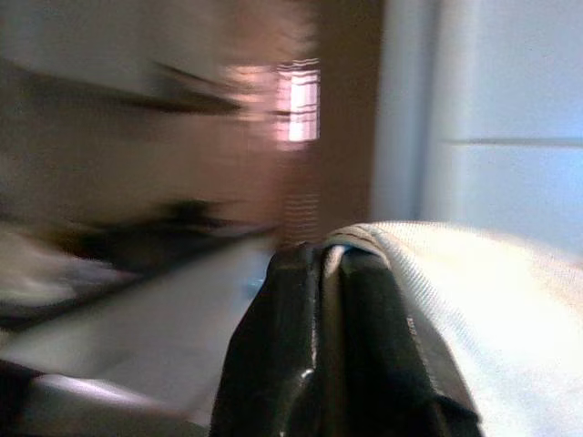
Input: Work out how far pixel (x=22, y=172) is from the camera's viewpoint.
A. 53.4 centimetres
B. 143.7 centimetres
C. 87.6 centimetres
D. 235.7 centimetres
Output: C
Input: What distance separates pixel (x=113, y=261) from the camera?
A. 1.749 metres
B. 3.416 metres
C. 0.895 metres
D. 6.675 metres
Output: C
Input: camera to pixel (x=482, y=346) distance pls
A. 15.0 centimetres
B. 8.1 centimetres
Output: B
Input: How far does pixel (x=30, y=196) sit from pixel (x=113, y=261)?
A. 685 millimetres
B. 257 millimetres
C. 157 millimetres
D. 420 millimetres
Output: B
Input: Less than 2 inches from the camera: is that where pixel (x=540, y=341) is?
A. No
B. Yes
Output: A
